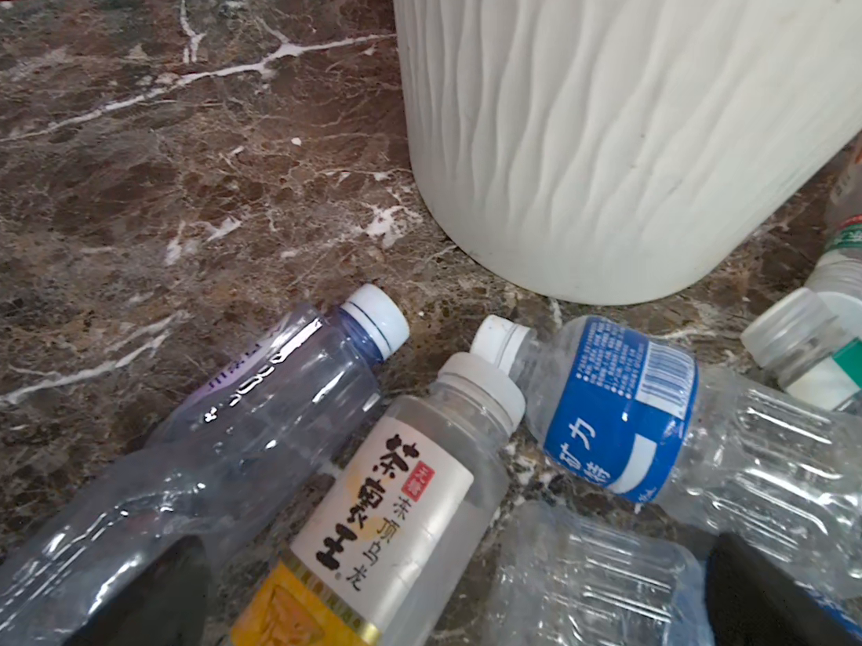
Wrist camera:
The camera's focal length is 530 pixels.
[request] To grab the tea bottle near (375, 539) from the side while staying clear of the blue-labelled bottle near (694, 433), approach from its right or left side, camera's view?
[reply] left
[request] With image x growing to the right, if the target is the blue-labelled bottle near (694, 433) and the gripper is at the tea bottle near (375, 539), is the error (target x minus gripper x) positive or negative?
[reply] positive
